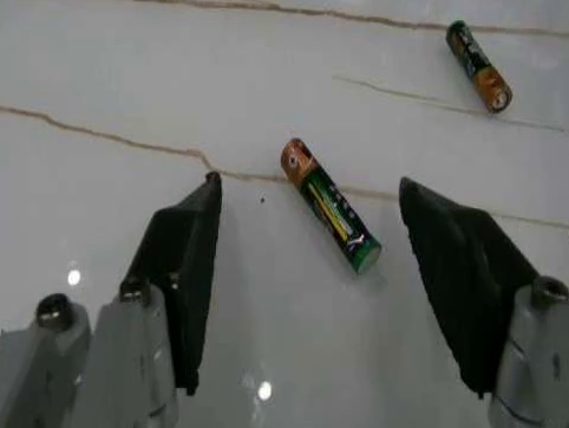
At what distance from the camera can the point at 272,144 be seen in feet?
0.503

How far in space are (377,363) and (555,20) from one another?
0.184m

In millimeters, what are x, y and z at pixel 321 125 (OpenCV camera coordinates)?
(15, -28, 159)

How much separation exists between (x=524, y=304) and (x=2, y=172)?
173 millimetres

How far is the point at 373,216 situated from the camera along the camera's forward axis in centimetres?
13.6

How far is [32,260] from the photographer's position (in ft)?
0.411

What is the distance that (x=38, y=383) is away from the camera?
2.78 inches

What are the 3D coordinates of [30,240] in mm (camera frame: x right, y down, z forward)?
(-88, 7, 129)

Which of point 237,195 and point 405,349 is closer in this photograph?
point 405,349

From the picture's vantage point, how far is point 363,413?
10.5 centimetres

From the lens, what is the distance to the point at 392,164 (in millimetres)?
149

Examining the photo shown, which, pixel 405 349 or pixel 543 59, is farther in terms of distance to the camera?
pixel 543 59

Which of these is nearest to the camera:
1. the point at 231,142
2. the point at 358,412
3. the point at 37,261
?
the point at 358,412

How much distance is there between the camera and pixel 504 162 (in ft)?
0.496

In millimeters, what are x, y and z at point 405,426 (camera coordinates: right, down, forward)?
(32, 42, 104)

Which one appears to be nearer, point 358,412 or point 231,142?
point 358,412

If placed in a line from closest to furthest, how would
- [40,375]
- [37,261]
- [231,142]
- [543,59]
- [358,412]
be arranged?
[40,375] → [358,412] → [37,261] → [231,142] → [543,59]

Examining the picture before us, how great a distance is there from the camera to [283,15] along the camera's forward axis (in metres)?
0.200

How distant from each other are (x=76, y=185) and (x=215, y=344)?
7.5 cm

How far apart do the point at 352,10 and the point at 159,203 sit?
5.23 inches

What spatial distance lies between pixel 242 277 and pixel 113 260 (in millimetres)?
44

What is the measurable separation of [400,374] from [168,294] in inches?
2.66

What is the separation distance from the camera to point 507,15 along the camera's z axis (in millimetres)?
205
